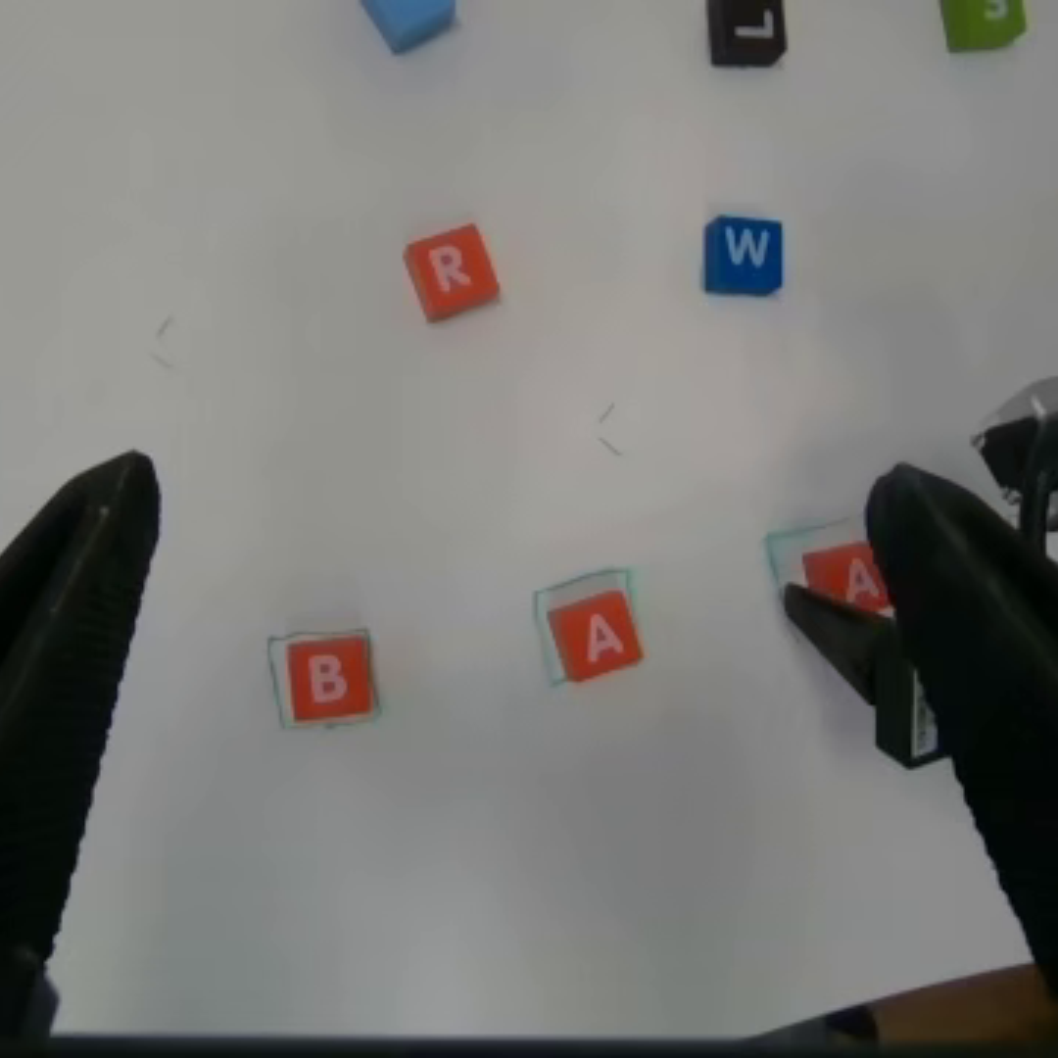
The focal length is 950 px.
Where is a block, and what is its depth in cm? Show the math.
Position in the image: (445, 260)
Endpoints: (438, 236), (466, 311)
Span in pixels = √((466 − 438)² + (311 − 236)²) = 80 px
Real span ≈ 3.2 cm
Distance from the camera = focal length × real span / span in pixels = 950 × 3.2 / 80 = 38.0 cm
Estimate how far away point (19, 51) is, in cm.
37.2
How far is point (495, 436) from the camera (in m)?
0.395
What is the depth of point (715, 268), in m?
0.402
